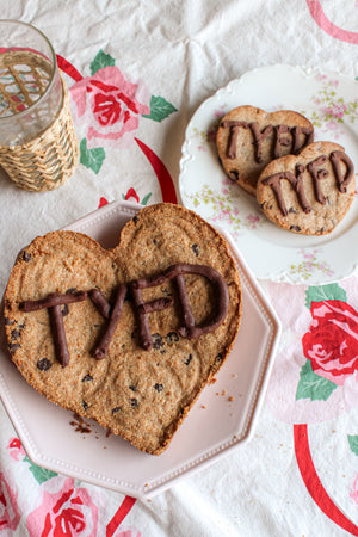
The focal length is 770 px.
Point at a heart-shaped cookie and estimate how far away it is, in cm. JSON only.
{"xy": [258, 141], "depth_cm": 65.8}
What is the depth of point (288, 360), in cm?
66.2
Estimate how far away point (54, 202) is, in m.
0.666
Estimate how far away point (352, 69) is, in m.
0.698
